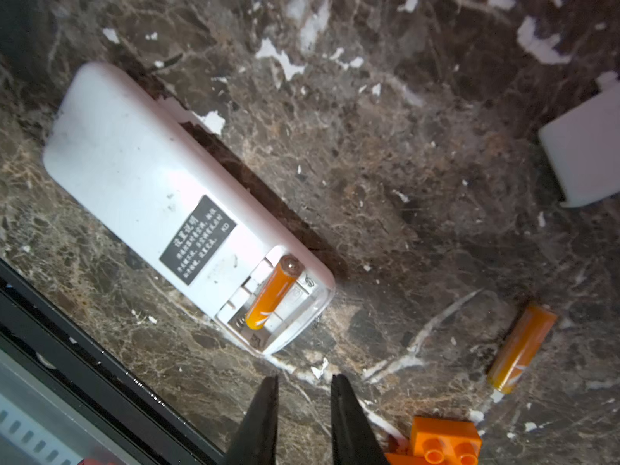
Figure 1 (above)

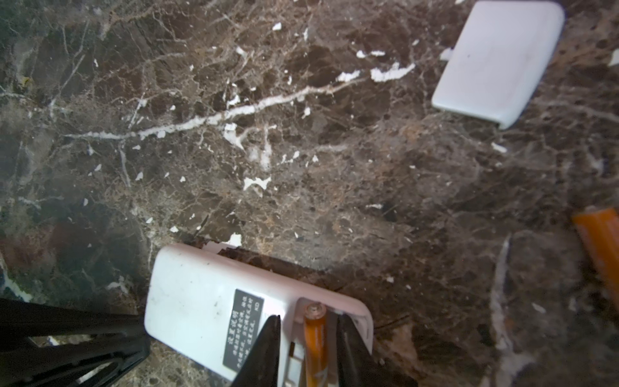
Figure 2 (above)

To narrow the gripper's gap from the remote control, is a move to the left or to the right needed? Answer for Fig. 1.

left

